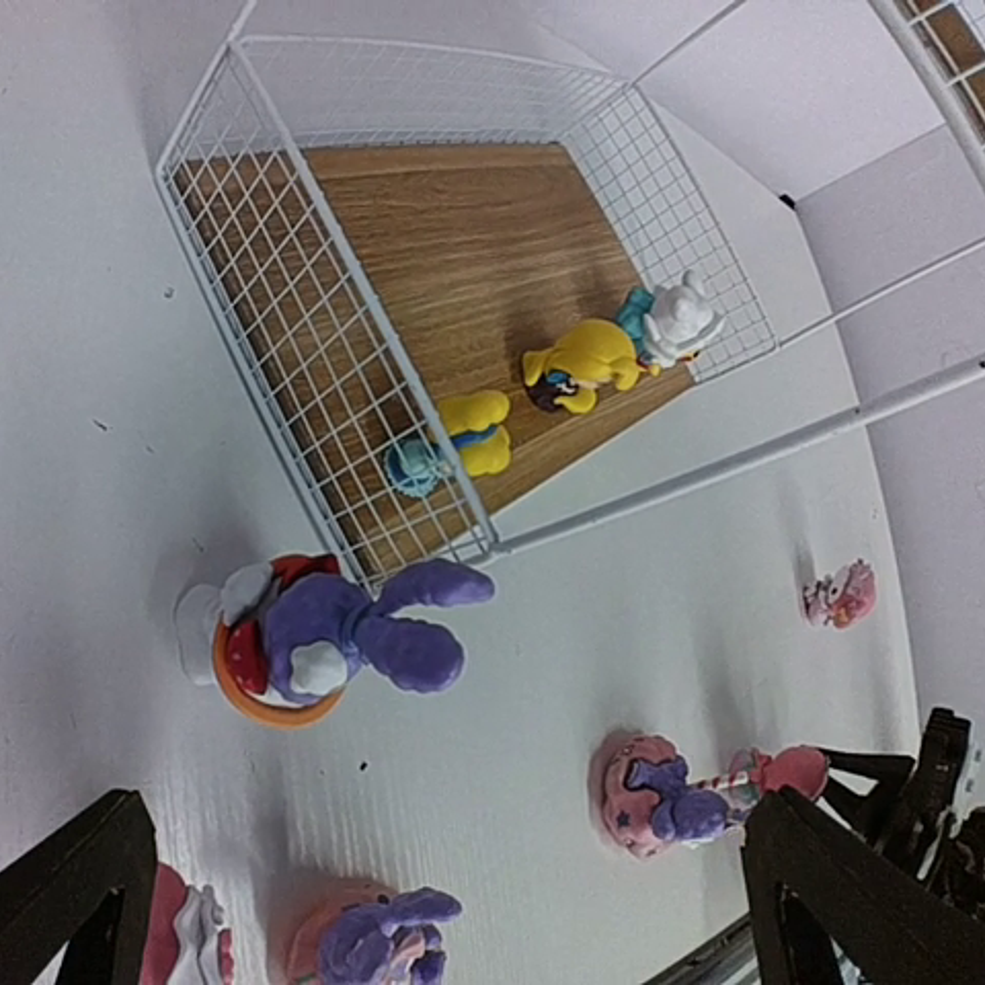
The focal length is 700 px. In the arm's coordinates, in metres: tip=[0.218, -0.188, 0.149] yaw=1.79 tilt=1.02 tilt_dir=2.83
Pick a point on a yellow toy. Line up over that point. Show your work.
Yellow toy: pixel (592, 358)
Where the gripper would land: (160, 775)
Offset right in the image ≈ 0.147 m
Offset up in the image ≈ 0.178 m
Image right, in the arm's axes = (cos(yaw), sin(yaw)) = (cos(1.79), sin(1.79)) = (-0.217, 0.976)
Image up, in the arm's axes = (-sin(yaw), cos(yaw)) = (-0.976, -0.217)
Move = offset right · image right + offset up · image up = 0.147 · (-0.217, 0.976) + 0.178 · (-0.976, -0.217) = (-0.206, 0.105) m
Target = tip + move = (0.218, -0.188) + (-0.206, 0.105) = (0.012, -0.083) m
Distance to move = √((-0.206)² + 0.105²) = 0.231 m
Lined up before moving (within 0.02 m)? 0.231 ≥ 0.02, so no
